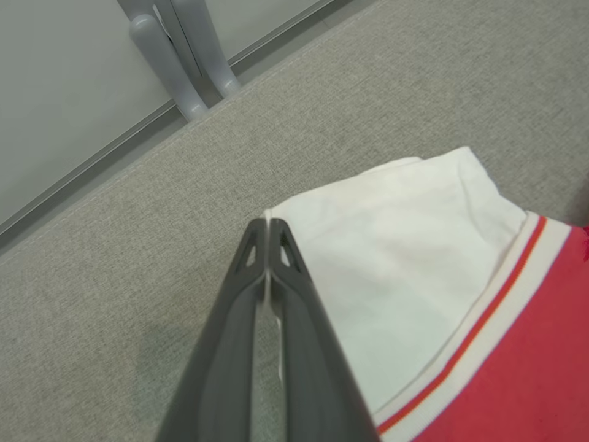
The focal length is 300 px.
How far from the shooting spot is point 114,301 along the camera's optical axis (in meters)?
0.150

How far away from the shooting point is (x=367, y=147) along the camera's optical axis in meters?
0.172

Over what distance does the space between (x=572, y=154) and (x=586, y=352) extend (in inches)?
3.95

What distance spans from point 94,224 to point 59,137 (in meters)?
0.347

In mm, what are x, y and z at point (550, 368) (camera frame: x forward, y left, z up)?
(143, -113, -65)

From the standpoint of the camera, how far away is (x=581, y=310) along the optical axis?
148 millimetres

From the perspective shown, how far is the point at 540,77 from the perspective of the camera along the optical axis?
184mm

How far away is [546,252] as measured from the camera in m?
0.152

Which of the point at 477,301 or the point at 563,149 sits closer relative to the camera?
the point at 477,301

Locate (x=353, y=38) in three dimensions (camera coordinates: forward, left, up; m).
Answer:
(0.203, -0.040, 0.123)

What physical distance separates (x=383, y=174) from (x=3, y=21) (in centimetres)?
38.3

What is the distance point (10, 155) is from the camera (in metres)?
0.364

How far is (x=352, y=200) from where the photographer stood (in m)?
0.161

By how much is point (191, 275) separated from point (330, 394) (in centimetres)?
11.4

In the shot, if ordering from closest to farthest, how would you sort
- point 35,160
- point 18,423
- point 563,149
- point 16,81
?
point 18,423 → point 563,149 → point 16,81 → point 35,160

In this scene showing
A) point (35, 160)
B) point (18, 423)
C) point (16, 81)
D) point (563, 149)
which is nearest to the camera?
point (18, 423)

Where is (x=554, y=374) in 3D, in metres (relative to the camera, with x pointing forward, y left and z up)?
(0.142, -0.115, -0.068)

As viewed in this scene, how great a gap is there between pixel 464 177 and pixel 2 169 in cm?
55.0

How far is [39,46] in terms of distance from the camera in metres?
0.286

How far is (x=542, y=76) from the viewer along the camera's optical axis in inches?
7.27

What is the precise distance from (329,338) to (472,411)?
114 mm

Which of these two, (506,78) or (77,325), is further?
(506,78)
